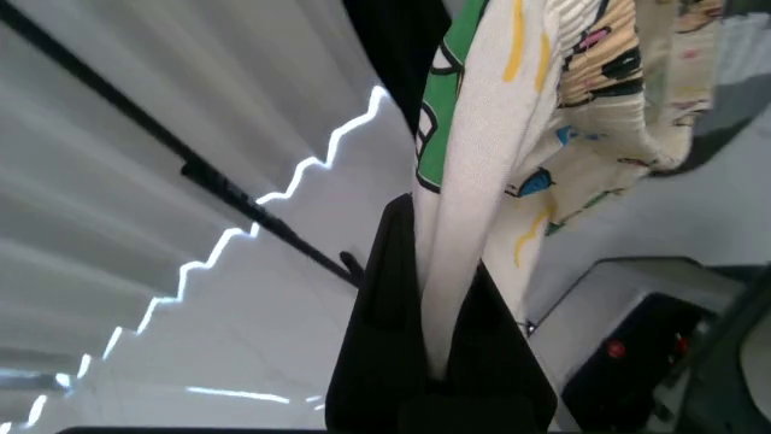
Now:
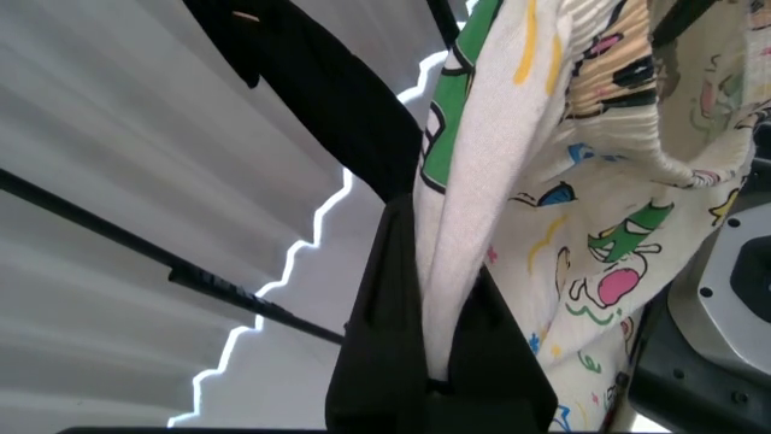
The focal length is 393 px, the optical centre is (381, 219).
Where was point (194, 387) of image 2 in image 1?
[180, 275]
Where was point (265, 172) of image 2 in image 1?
[292, 78]
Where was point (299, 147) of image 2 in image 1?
[333, 59]
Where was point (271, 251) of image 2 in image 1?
[282, 161]
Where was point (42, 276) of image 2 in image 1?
[45, 133]
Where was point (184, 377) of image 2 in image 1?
[173, 264]
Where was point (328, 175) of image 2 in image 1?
[356, 97]
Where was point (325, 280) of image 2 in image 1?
[330, 204]
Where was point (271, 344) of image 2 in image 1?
[264, 253]
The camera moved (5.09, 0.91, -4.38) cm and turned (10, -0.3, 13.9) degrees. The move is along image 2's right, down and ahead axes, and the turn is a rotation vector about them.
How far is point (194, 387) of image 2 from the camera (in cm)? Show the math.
Match in image 1: (180, 275)
Lens distortion: small
With the camera's turn undone = (180, 275) rotated by (-10, 0.3, -13.9) degrees = (201, 396)
Disparity in y = 396 - 387 = 9 px, too small to triangulate
Estimated depth ≈ 144.0 cm
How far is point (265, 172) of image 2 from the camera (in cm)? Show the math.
Match in image 1: (292, 78)
Lens distortion: small
With the camera's turn undone = (292, 78) rotated by (-10, 0.3, -13.9) degrees = (276, 175)
Disparity in x = 276 - 265 = 11 px
Pixels from centre = 276 - 381 = -105 px
Depth = (focal length * move right - pixels from centre * move ahead) / disparity = (393 * 5.09 - (-105) * (-4.38)) / 11 = (2000.37 - 459.9) / 11 = 1540.47 / 11 = 140.0 cm
